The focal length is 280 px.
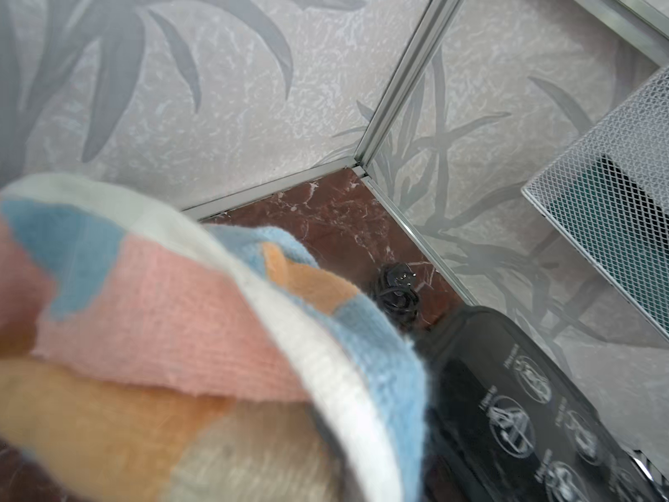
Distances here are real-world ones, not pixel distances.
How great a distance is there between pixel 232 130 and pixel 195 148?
0.169 ft

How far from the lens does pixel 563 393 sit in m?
0.150

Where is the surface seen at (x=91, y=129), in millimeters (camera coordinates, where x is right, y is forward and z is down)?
(-222, 263, -104)

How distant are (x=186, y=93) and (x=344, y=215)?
0.937 ft

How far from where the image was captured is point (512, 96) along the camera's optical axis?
425 mm

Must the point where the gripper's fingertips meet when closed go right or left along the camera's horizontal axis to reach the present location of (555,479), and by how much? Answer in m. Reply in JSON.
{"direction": "right", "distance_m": 0.096}

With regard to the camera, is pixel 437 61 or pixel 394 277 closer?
pixel 394 277

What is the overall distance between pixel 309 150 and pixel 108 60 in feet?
1.044

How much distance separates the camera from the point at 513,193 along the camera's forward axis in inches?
18.66

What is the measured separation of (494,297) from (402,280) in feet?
0.883

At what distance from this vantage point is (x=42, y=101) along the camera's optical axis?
0.744 feet

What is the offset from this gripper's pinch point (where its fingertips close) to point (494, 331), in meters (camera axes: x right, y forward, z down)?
(0.089, 0.064, -0.007)

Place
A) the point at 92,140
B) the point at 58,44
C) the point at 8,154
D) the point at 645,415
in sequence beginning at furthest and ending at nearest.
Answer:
the point at 645,415 → the point at 92,140 → the point at 8,154 → the point at 58,44

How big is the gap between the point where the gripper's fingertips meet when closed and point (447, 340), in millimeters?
81

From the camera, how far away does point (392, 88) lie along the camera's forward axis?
521mm

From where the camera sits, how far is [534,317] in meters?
0.525

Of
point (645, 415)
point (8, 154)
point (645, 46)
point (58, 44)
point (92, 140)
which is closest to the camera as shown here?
point (58, 44)

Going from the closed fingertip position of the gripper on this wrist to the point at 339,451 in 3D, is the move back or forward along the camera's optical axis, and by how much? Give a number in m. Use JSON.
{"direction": "back", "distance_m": 0.041}

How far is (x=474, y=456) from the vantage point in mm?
123

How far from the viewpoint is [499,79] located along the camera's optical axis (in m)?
0.428

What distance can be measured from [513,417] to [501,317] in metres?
0.057

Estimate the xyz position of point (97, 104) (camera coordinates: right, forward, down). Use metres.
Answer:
(-0.208, 0.253, -0.121)

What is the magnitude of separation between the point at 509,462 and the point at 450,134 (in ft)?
1.647

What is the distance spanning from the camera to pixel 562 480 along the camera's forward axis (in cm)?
12.3

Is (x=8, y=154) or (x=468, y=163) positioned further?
(x=468, y=163)

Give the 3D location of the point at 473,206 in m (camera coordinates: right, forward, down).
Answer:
(0.266, 0.530, -0.079)

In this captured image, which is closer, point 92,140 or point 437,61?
point 92,140
